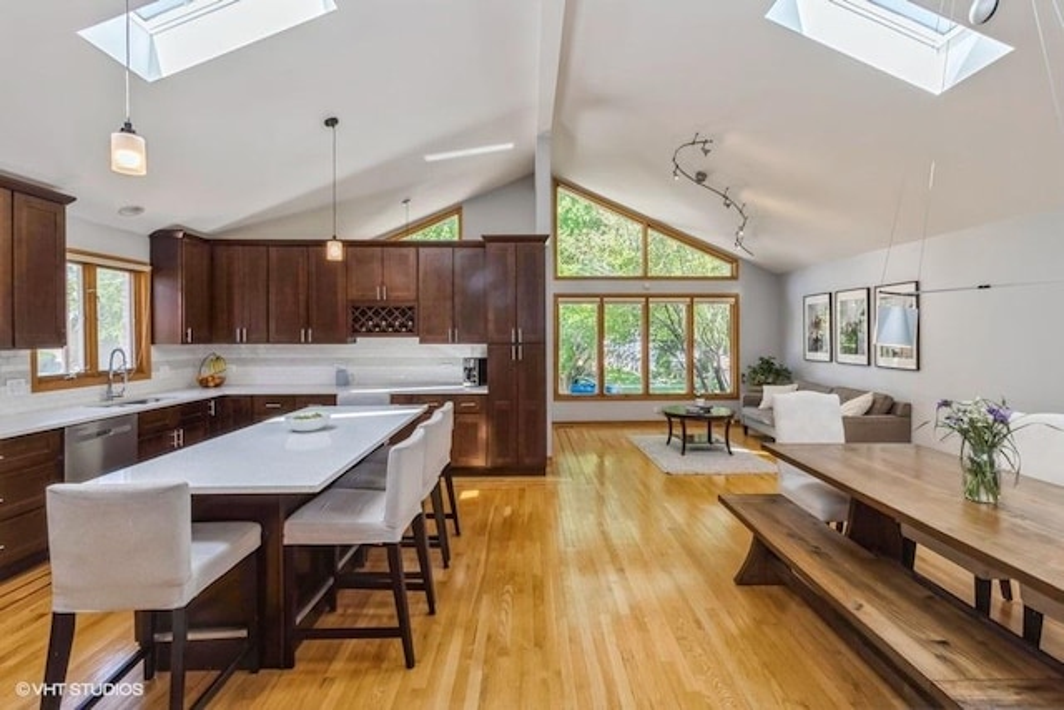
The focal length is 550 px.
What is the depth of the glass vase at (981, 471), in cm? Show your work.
Edges: (981, 450), (980, 503)
Physical size ≈ 20.2 cm
Size in the image = √((981 − 980)² + (503 − 450)²) = 53 px
Depth = focal length × physical size ÷ size in the image = 550 × 20.2 ÷ 53 = 209.6 cm
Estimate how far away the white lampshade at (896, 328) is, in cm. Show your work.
Edges: (896, 304), (896, 348)
Physical size ≈ 20.8 cm
Size in the image = 348 − 304 = 44 px
Depth = focal length × physical size ÷ size in the image = 550 × 20.8 ÷ 44 = 260.0 cm
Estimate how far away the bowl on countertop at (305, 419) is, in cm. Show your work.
Edges: (286, 423), (329, 418)
Physical size ≈ 24.0 cm
Size in the image = √((329 − 286)² + (423 − 418)²) = 43 px
Depth = focal length × physical size ÷ size in the image = 550 × 24.0 ÷ 43 = 307.0 cm
